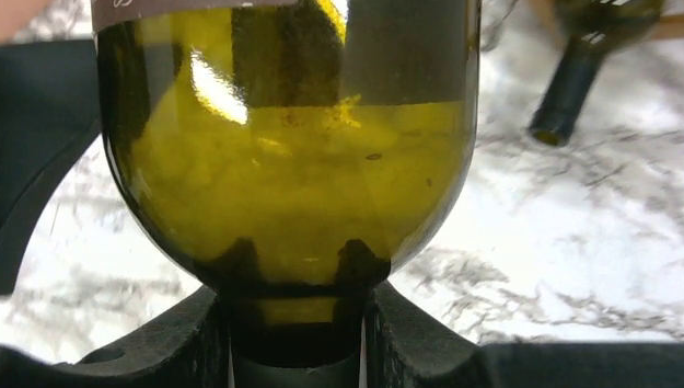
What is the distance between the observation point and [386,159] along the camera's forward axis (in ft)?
0.254

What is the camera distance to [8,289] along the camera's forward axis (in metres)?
0.177

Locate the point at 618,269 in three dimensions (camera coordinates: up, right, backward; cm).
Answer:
(-6.2, 22.7, -39.6)

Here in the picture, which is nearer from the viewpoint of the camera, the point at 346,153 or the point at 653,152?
the point at 346,153

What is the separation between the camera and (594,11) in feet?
1.110

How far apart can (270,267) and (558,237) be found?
374 mm

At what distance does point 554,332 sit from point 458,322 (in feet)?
0.253

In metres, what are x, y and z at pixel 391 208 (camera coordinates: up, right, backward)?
(-0.003, 0.008, -0.082)

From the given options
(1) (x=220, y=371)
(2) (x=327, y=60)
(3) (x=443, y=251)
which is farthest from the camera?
(3) (x=443, y=251)

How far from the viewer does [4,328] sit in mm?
424

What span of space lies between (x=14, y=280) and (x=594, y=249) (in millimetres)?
405

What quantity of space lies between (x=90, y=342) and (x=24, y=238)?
28.4 cm

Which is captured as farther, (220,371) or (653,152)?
(653,152)

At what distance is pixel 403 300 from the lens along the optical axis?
0.104 m

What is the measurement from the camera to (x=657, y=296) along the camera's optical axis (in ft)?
1.282

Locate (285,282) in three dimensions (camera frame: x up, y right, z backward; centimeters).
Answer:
(-1.7, -1.1, -8.9)

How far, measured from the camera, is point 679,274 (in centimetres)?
39.3

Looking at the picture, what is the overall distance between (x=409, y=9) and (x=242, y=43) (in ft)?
0.083

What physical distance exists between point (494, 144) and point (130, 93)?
38.5 centimetres

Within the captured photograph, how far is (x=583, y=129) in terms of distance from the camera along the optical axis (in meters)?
0.420

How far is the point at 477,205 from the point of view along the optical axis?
16.30 inches

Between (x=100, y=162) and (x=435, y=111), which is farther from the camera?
(x=100, y=162)

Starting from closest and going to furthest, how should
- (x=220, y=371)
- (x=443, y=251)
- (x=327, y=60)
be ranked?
1. (x=327, y=60)
2. (x=220, y=371)
3. (x=443, y=251)
